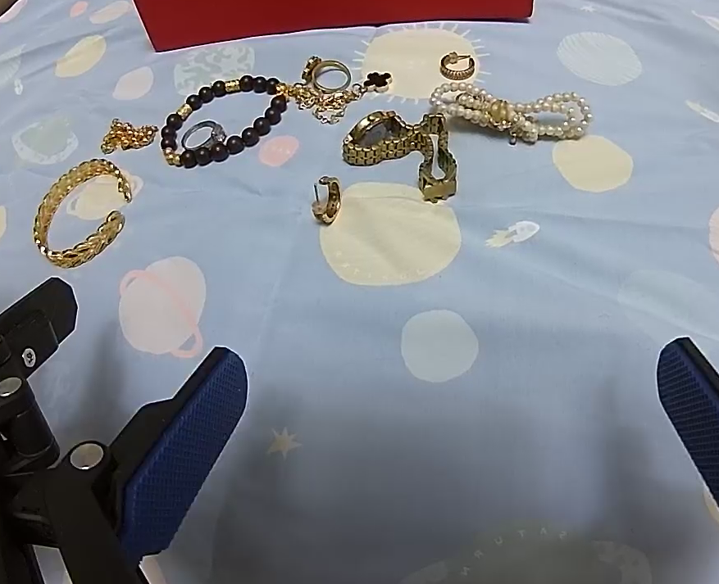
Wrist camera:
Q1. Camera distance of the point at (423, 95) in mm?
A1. 223

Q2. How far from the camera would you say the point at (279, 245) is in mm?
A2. 193

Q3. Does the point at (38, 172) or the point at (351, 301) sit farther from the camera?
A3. point at (38, 172)

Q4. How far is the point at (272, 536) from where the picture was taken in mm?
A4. 141

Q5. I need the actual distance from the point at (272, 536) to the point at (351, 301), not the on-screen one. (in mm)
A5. 84

